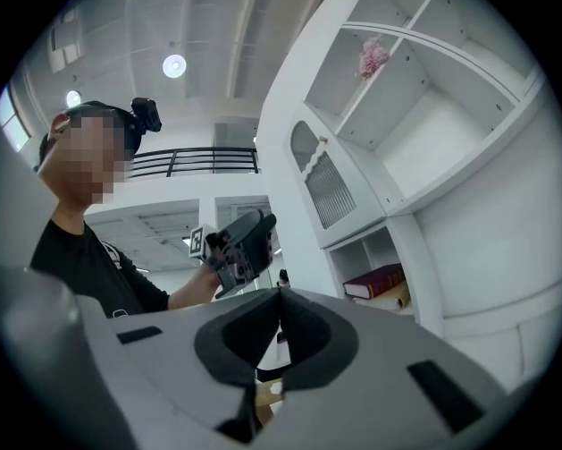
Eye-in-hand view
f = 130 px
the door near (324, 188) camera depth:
48 cm
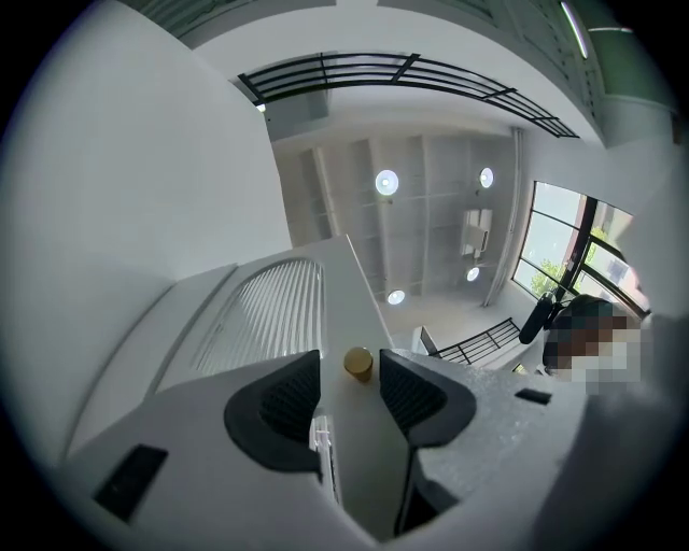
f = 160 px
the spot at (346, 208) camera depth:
411 cm
